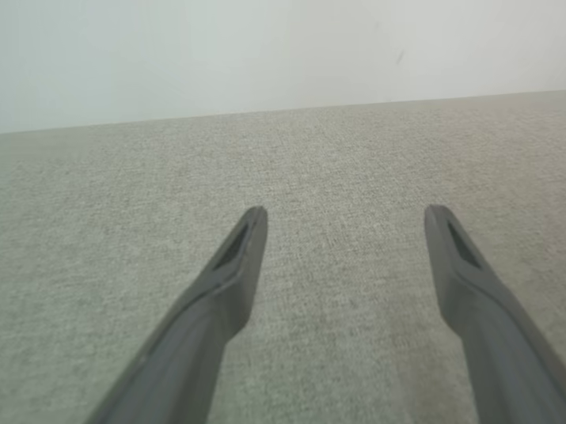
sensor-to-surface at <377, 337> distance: 4.5 inches
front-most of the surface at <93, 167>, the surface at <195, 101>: the surface at <93, 167>
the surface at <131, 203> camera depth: 7.1 inches
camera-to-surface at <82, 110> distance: 17.8 inches
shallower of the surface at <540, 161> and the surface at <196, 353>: the surface at <196, 353>
